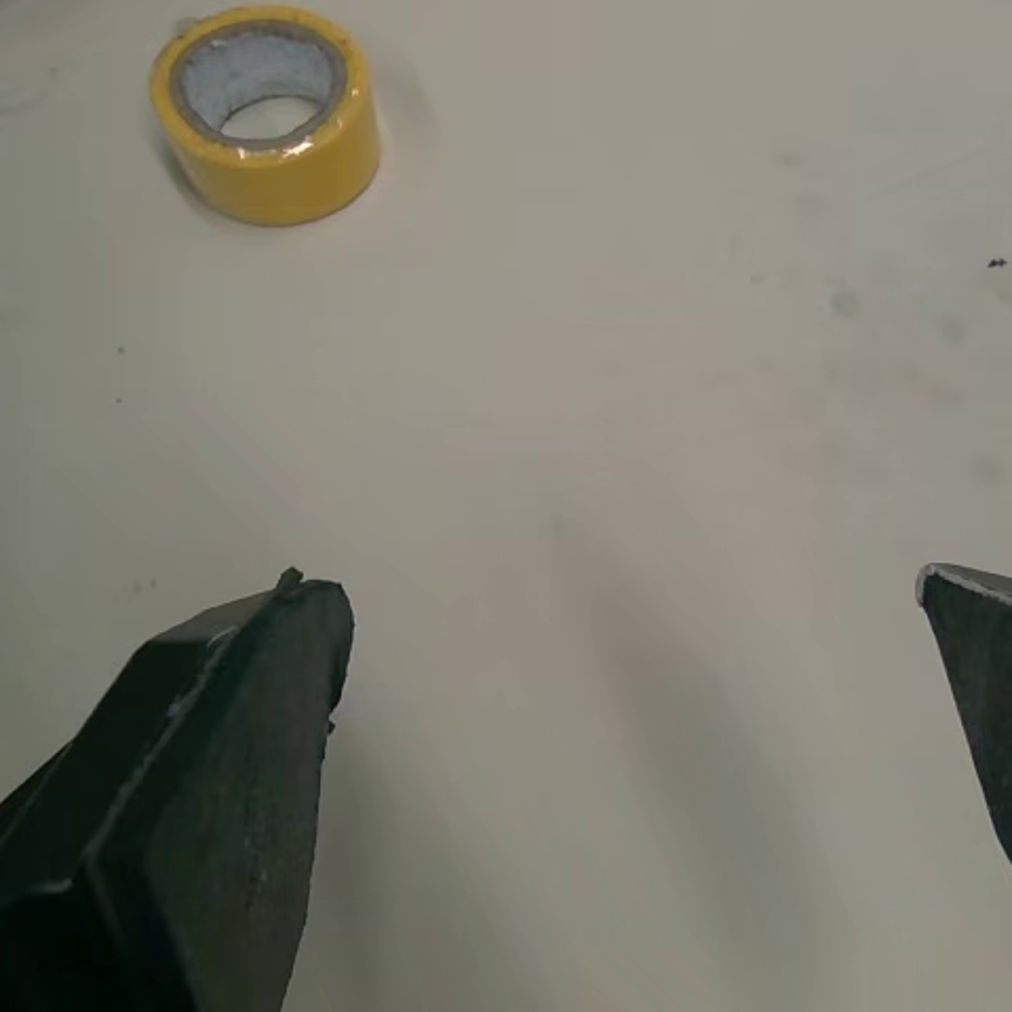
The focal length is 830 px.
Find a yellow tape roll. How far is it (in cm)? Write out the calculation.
Position in the image: (237, 57)
Edges: (173, 147), (367, 82)
Apparent span = √((367 - 173)² + (147 - 82)²) = 205 px
Real span ≈ 4.1 cm
Distance = focal length × real span / apparent span = 830 × 4.1 / 205 = 16.6 cm
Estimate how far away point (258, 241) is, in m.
0.169
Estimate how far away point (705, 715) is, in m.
0.138
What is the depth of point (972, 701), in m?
0.089
